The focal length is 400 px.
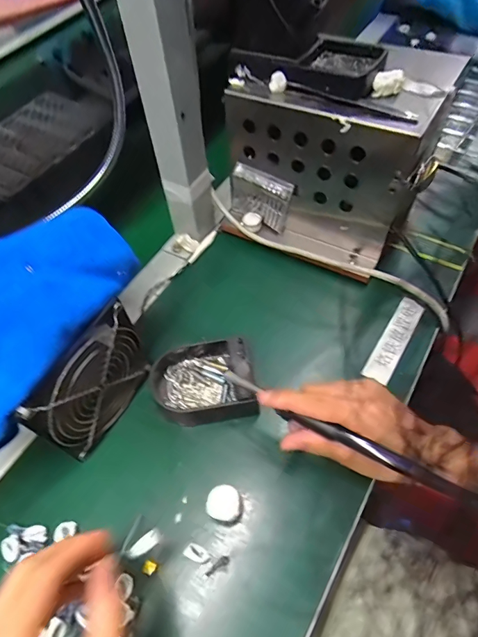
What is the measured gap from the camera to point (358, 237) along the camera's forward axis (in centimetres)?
49.1

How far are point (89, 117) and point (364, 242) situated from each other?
1.760 feet

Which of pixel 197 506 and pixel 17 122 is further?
pixel 17 122

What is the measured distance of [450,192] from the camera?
56.7cm

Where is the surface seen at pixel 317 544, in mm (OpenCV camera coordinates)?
(68, 196, 336)

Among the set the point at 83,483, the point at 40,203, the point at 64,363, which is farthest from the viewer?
the point at 40,203

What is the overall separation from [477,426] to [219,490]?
48.7cm

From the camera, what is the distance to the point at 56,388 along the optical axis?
0.292 m

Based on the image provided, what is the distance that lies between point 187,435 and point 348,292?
25.6 centimetres

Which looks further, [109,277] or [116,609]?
[109,277]

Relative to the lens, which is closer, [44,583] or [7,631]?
[7,631]

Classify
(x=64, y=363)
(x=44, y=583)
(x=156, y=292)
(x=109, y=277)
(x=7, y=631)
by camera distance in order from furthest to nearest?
(x=156, y=292) → (x=109, y=277) → (x=64, y=363) → (x=44, y=583) → (x=7, y=631)

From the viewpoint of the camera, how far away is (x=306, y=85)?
0.393m

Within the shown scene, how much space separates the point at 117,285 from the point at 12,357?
3.85 inches

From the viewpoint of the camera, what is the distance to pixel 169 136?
0.415 metres

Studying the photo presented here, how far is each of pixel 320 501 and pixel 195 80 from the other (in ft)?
1.366

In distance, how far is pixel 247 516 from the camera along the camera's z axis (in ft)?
1.093

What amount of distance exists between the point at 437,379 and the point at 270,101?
46.6 centimetres

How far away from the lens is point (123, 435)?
377mm

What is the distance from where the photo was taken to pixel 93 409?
343 millimetres

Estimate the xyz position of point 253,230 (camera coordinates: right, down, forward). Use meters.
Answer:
(0.017, -0.108, 0.506)

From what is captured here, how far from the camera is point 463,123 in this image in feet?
2.124

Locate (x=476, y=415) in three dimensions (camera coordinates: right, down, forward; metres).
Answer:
(0.366, 0.151, 0.623)
